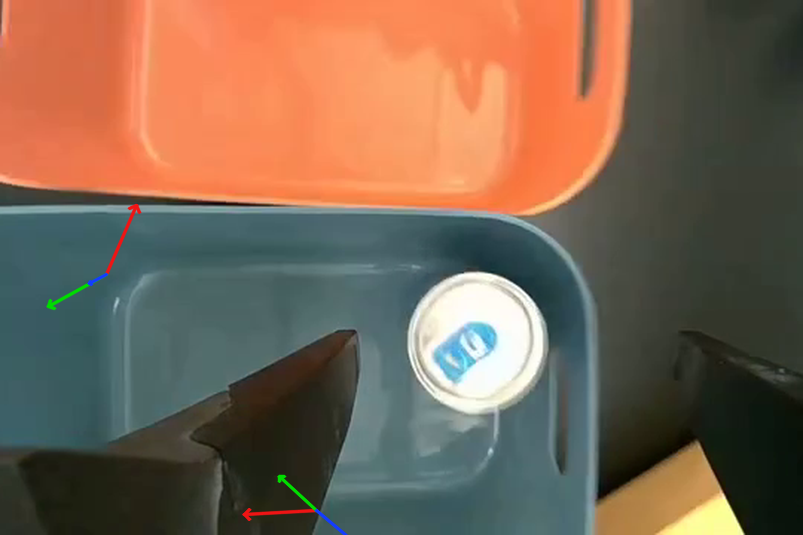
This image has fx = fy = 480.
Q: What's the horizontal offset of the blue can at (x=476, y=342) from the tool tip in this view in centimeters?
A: 0.8 centimetres to the left, more or less.
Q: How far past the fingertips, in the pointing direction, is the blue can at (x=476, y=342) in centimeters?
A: The blue can at (x=476, y=342) is 6.9 centimetres ahead.
